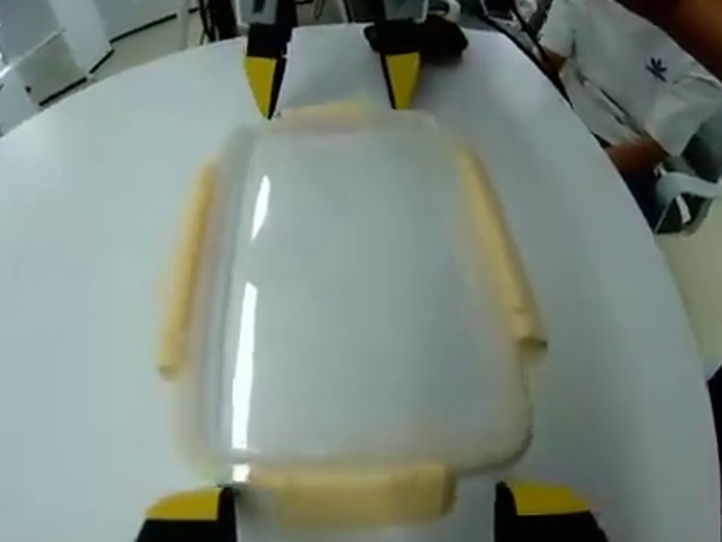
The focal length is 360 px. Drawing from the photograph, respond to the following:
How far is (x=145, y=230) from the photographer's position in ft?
0.588

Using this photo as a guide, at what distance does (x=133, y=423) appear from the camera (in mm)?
121

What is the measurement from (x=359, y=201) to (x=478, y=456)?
131 millimetres

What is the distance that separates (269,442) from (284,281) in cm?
7.0

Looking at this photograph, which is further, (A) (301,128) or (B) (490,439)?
(A) (301,128)

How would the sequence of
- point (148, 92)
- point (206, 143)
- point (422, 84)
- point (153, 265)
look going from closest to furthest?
point (153, 265)
point (206, 143)
point (422, 84)
point (148, 92)

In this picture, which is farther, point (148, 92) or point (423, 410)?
point (148, 92)

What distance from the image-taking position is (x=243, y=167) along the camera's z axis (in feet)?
0.660

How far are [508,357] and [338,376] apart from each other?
0.070m

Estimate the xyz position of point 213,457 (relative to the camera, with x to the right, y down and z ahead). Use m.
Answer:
(-0.058, 0.070, 0.115)

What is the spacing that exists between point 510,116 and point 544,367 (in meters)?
0.190

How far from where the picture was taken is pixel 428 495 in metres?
0.105

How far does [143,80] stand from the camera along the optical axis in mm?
311

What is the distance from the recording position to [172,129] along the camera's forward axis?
236 millimetres

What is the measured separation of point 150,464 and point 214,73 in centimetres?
32.6

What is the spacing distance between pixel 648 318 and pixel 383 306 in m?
0.144

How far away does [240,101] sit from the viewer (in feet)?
0.818

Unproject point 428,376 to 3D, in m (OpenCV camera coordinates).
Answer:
(0.026, 0.040, 0.132)

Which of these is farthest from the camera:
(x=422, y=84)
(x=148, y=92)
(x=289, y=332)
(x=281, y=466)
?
(x=148, y=92)

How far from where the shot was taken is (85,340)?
143 mm

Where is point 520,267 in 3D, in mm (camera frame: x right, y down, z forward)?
(76, -3, 160)

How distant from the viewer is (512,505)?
0.254ft

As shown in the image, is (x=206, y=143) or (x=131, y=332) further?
(x=206, y=143)
